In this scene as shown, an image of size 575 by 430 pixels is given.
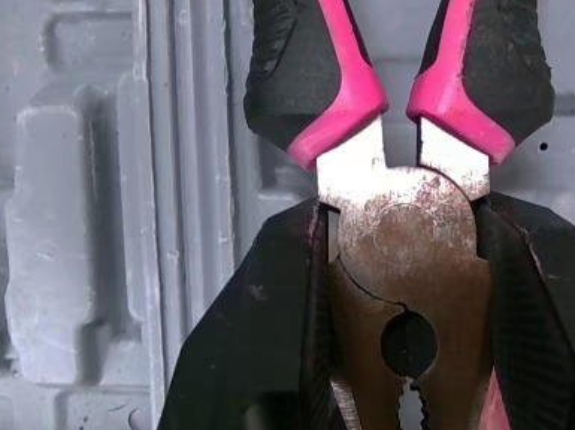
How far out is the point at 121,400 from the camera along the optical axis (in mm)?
141

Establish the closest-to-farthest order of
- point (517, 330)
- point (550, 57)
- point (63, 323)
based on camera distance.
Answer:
1. point (517, 330)
2. point (550, 57)
3. point (63, 323)

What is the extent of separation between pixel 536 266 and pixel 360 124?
0.108 ft

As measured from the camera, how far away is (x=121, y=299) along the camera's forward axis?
13.4 cm

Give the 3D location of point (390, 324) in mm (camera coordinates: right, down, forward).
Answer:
(15, 16, 87)

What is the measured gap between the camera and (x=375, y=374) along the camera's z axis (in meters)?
0.087

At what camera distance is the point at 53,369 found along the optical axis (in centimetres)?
14.0

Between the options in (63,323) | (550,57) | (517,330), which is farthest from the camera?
(63,323)

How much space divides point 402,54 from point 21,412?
0.401 ft

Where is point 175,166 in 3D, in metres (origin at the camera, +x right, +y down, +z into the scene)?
(-0.022, -0.010, 0.118)

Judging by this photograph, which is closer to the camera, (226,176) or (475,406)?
(475,406)

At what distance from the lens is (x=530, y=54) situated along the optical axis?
87 mm

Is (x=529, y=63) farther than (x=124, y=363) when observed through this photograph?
No

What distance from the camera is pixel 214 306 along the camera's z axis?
2.83 inches

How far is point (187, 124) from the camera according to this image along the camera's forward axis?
0.385ft

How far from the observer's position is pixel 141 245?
12.4 cm

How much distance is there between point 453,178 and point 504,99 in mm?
14

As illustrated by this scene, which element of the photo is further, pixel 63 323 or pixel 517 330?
pixel 63 323

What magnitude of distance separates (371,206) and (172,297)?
0.178ft

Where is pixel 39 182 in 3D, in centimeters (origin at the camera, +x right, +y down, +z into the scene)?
(-5.3, -0.7, 13.0)

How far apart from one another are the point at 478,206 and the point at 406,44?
0.147ft

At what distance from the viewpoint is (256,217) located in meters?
0.123

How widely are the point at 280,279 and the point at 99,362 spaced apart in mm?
82
